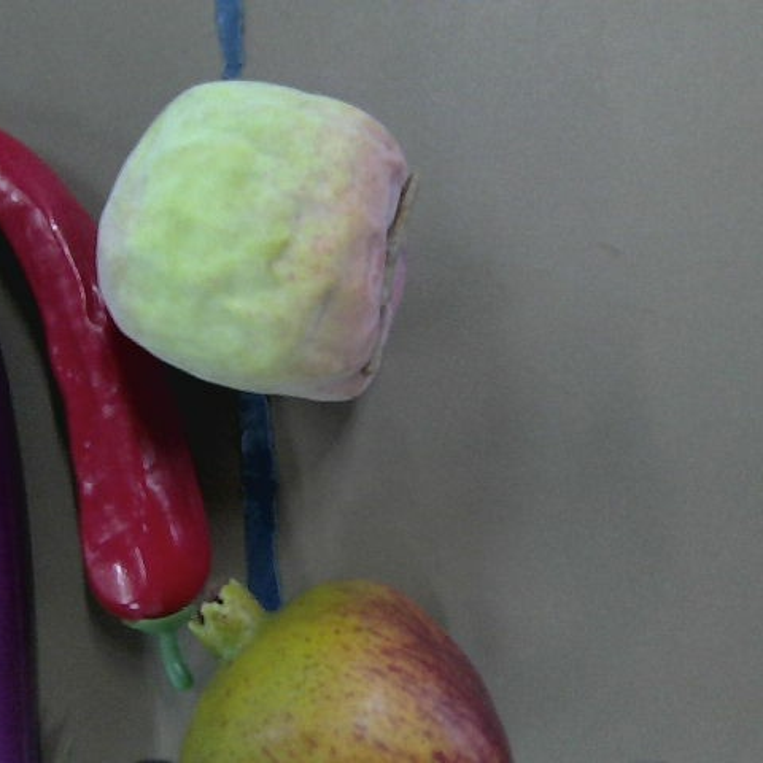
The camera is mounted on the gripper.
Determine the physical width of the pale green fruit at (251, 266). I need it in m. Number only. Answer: 0.069
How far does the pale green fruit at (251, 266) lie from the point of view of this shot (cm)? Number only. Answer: 14.3
